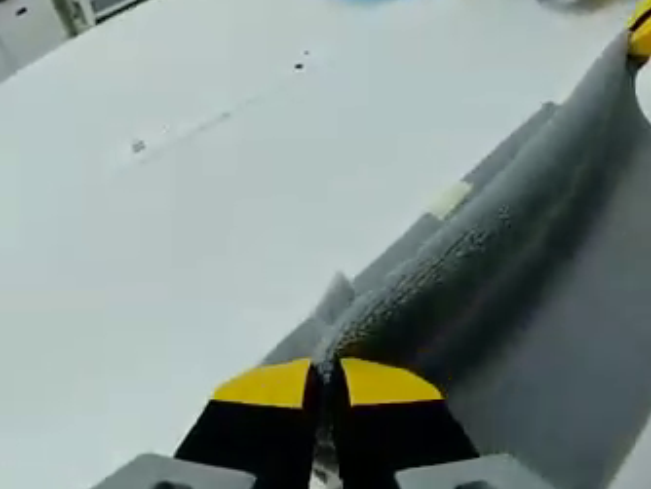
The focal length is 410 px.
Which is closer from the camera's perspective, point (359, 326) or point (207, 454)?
point (207, 454)

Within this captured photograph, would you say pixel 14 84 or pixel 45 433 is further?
pixel 14 84

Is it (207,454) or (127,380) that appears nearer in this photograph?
(207,454)

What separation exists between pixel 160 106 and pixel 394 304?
0.416m

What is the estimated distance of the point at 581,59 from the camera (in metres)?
0.374

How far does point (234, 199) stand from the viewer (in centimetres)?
32.7

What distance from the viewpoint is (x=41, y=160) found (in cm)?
42.4

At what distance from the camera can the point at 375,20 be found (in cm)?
49.1

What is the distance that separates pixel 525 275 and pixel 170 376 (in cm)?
21.7

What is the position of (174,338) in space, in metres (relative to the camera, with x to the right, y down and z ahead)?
(-0.099, 0.065, 0.258)

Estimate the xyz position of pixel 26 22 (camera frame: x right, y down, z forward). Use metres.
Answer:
(-1.763, -1.167, 1.657)

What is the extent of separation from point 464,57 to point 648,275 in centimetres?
30.9

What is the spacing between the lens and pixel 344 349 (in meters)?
0.124

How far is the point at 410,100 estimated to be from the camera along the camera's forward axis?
36.9 centimetres

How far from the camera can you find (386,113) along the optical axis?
1.187ft

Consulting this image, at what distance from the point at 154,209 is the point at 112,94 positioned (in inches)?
10.79

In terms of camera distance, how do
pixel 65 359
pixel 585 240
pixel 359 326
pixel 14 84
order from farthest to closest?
pixel 14 84 → pixel 65 359 → pixel 585 240 → pixel 359 326

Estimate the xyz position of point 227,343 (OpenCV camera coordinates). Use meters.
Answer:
(-0.061, 0.064, 0.251)

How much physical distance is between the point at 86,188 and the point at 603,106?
45.3 centimetres

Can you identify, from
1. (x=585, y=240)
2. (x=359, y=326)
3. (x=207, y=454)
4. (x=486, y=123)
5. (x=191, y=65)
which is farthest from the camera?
(x=191, y=65)

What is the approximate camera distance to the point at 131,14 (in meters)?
0.720

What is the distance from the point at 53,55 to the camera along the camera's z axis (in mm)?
679

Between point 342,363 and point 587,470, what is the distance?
157 millimetres
